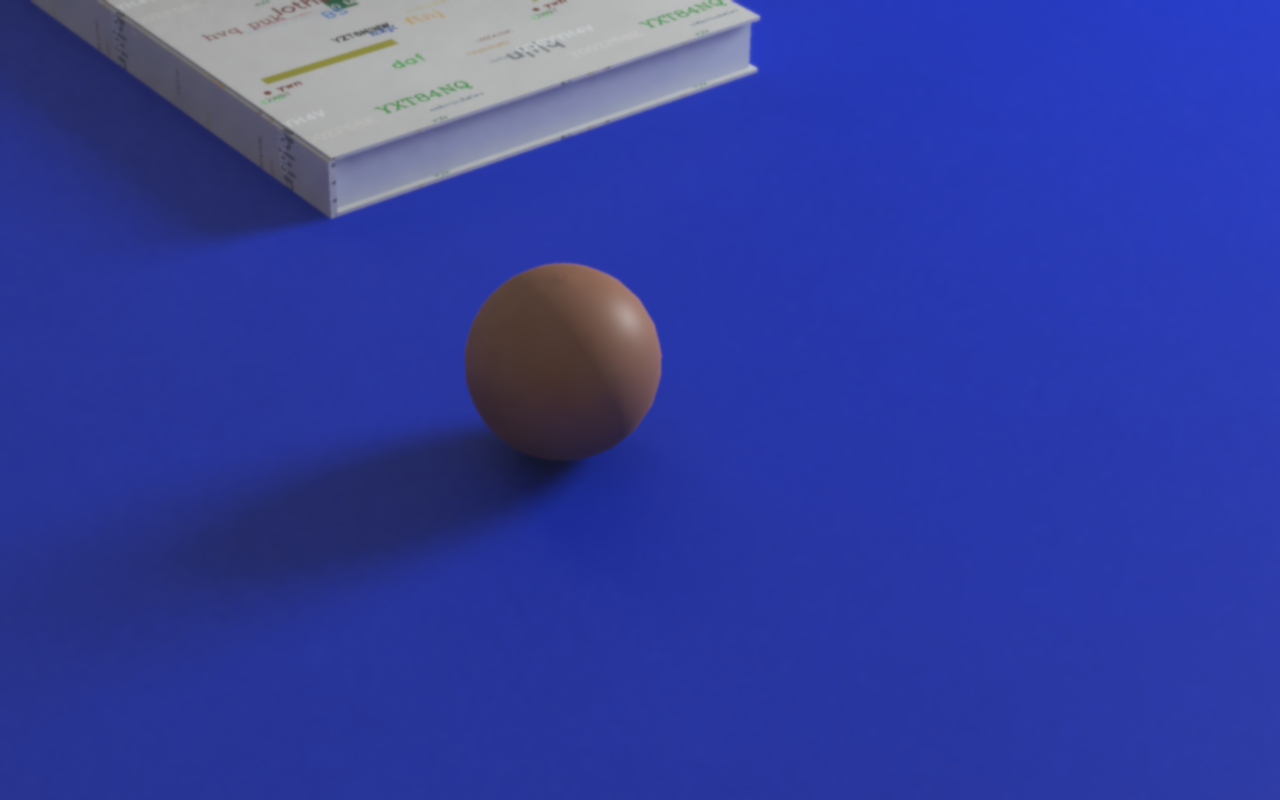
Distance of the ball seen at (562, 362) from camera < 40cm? No.
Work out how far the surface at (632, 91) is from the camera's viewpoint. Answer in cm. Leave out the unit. 74.0
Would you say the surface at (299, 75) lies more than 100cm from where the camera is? No.
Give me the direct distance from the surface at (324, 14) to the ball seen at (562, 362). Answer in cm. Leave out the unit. 21.5
